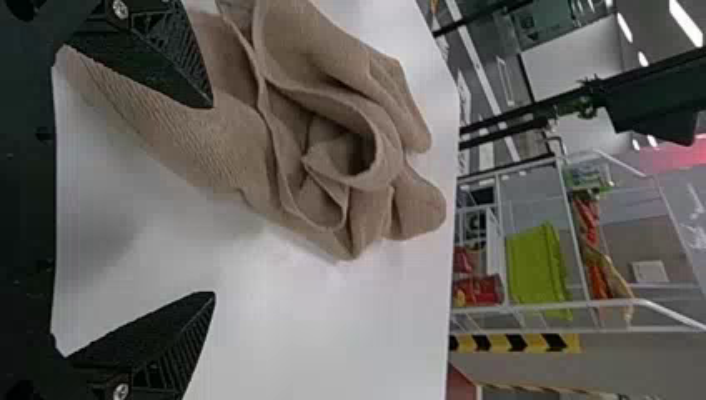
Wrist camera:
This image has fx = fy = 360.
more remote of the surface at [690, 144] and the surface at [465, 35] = The surface at [465, 35]
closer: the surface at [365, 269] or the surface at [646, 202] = The surface at [365, 269]
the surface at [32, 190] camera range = 0.09 metres
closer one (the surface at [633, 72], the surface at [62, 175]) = The surface at [62, 175]
